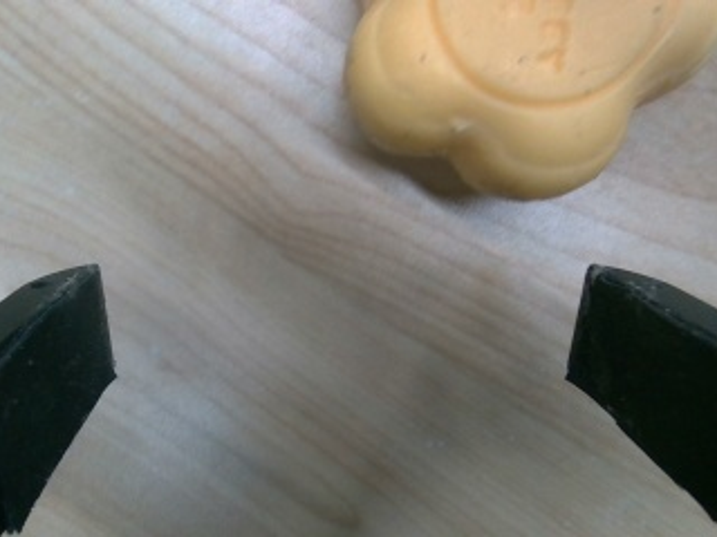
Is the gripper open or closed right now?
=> The gripper is open, with a wide gap between its two fingers.
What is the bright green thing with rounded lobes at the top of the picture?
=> The thing with rounded lobes at the top is yellowish-orange, not green, and it looks like a bar of soap or a similar molded item.
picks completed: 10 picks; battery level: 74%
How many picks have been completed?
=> 10 picks have been completed.
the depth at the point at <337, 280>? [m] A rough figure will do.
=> roughly 0.12 metres
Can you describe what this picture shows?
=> Two black gripper fingers are held over a light wood-grain surface, with a yellowish, rounded-lobed object that looks like soap partly in view at the top.
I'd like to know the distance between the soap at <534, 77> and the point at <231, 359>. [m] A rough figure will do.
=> roughly 0.09 metres
